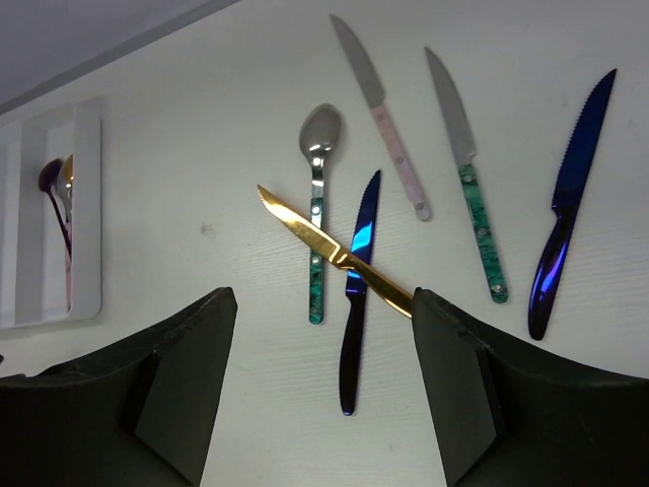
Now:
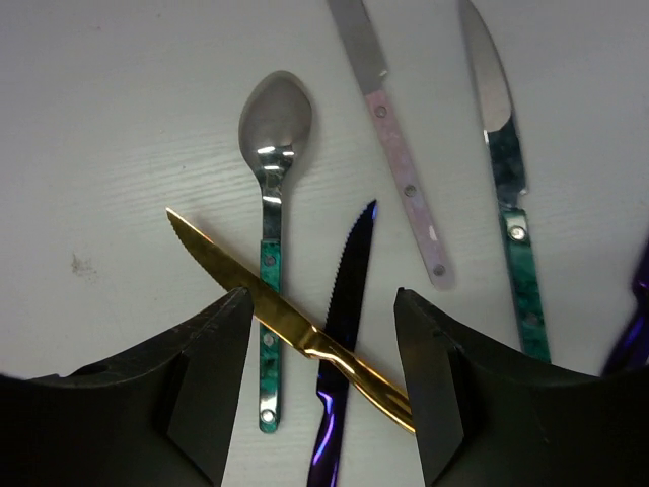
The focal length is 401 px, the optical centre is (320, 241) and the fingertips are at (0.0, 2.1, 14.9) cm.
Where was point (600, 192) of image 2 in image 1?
[523, 148]
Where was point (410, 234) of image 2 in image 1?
[402, 188]
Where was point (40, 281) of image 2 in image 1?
[182, 241]
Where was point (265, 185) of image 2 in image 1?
[314, 167]
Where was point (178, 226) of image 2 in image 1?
[264, 194]
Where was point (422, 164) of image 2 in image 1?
[408, 145]
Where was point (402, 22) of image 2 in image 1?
[393, 67]
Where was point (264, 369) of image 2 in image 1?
[312, 280]
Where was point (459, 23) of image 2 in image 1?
[427, 65]
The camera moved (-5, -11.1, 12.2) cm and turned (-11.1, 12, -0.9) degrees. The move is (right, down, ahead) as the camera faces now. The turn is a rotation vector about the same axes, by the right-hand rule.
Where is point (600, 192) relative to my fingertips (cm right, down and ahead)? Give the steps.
In image 1: (523, 148)
Lens distortion: small
Corrected for the turn = (523, 148) rotated by (11.1, -12, 0.9) degrees = (437, 75)
Disparity in x = 437 - 600 = -163 px
Pixels from centre = 437 - 320 = 117 px
Depth = (focal length * move right - pixels from centre * move ahead) / disparity = (401 * (-5) - 117 * 12.2) / (-163) = (-2005 - 1427.4) / (-163) = -3432.4 / (-163) = 21.1 cm
Right of the camera ≈ 15.0 cm
Down from the camera ≈ -2.6 cm
Offset = (right, down, depth) - fingertips = (15.0, -2.6, 21.1) - (0.0, 2.1, 14.9) = (15.0, -4.7, 6.2) cm
Between the fingers? no
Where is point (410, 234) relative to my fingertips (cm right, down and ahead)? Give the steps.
In image 1: (402, 188)
Lens distortion: small
Corrected for the turn = (402, 188) rotated by (11.1, -12, 0.9) degrees = (320, 108)
Disparity in y = 108 - 234 = -126 px
Pixels from centre = 108 - 241 = -133 px
Depth = (focal length * move down - pixels from centre * move ahead) / disparity = (401 * (-11.1) - (-133) * 12.2) / (-126) = (-4451.1 - (-1622.6)) / (-126) = -2828.5 / (-126) = 22.4 cm
Right of the camera = (x - centre x) * depth / focal length = (410 - 320) * 22.4 / 401 = 5.0 cm
Down from the camera = (y - centre y) * depth / focal length = (234 - 241) * 22.4 / 401 = -0.4 cm
Offset = (right, down, depth) - fingertips = (5.0, -0.4, 22.4) - (0.0, 2.1, 14.9) = (5.0, -2.5, 7.5) cm
Between the fingers? no
